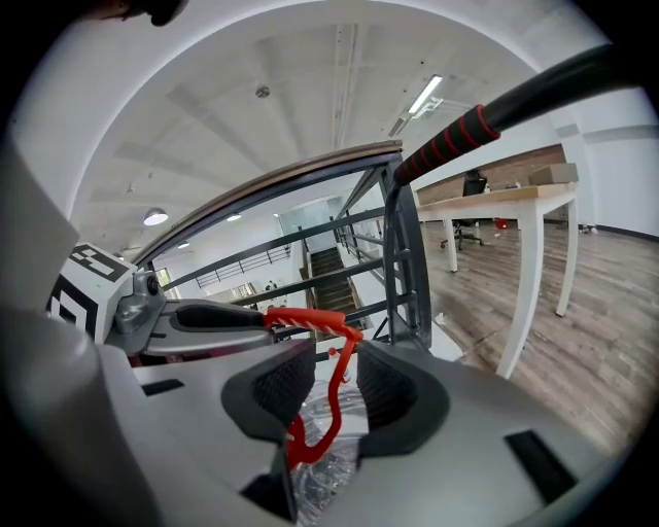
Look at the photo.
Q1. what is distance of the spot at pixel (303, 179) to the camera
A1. 0.487 meters

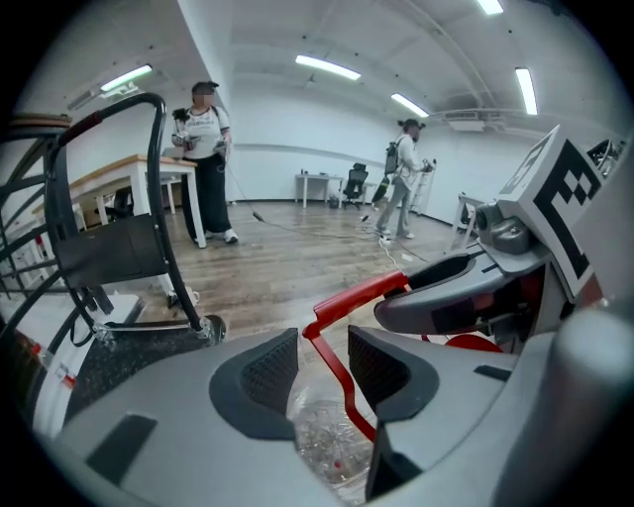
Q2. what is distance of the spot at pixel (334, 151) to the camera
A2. 3.664 meters

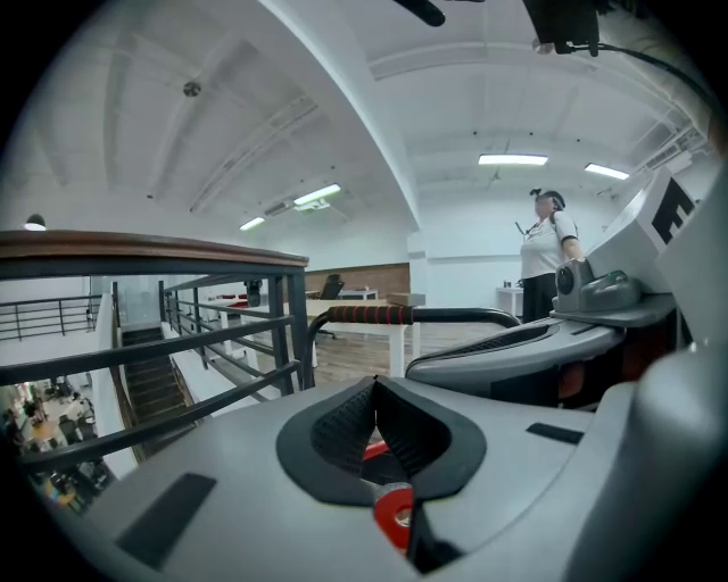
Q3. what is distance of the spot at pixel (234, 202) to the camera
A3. 3.846 meters

